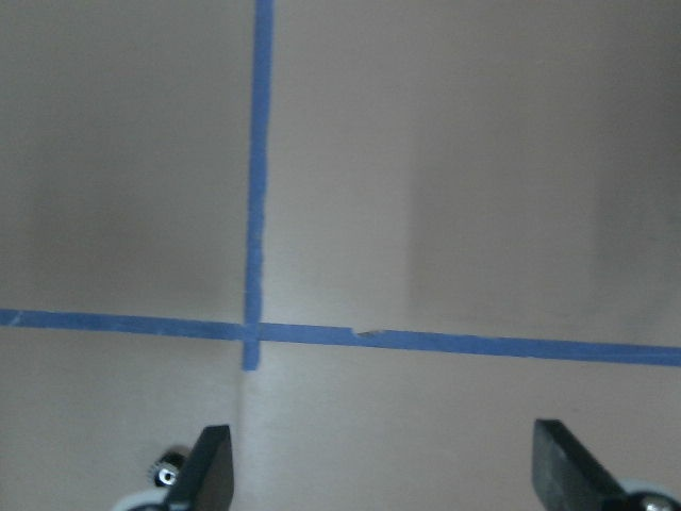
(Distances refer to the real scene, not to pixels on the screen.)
Quick check: how far is point (x=179, y=423) from point (x=407, y=442)?
Answer:
That's roughly 0.128 metres.
Work out how far point (x=407, y=442) is from the camera's viewpoint.
Answer:
I'd estimate 0.267 metres.
Can you tell how far point (x=433, y=298) is from the camera?
Answer:
Around 0.258 metres.
